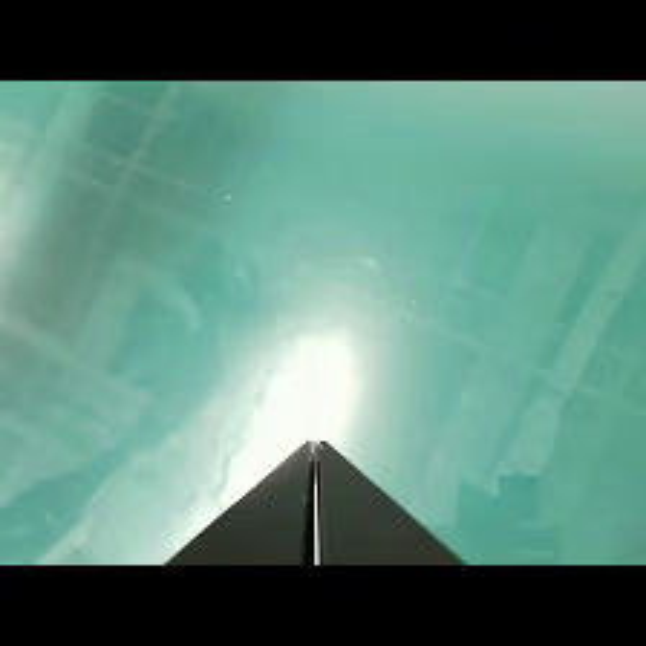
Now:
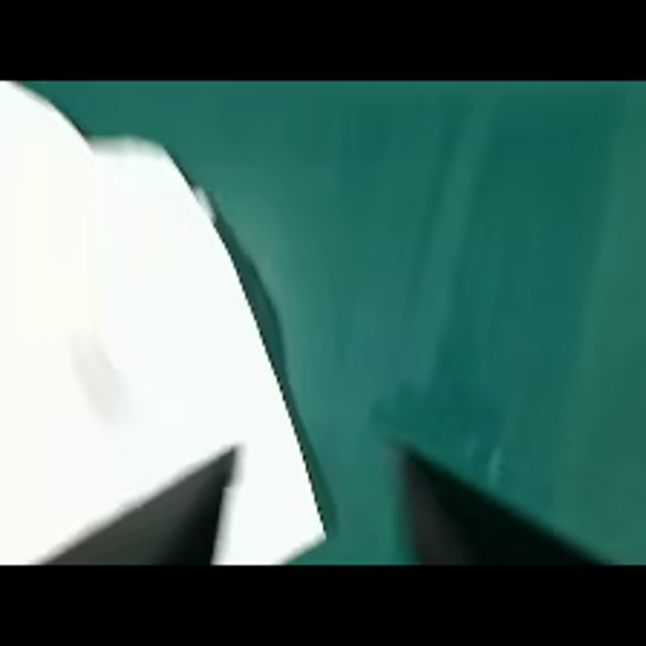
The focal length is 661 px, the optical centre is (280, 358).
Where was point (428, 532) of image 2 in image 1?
on the gripper
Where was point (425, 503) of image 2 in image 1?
on the gripper
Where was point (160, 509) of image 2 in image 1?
on the gripper
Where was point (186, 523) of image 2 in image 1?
on the gripper
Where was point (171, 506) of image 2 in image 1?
on the gripper
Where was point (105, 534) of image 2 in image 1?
on the gripper
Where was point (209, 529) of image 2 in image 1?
on the gripper
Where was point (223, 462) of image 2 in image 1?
on the gripper
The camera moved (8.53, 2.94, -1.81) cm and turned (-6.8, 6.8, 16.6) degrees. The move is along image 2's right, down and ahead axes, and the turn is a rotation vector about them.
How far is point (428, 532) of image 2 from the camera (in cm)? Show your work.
Match in image 1: it moves with the camera, so can't triangulate
Depth by eye: about 13.1 cm
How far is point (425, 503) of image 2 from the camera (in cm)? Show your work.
Match in image 1: it moves with the camera, so can't triangulate
Depth by eye: about 13.2 cm
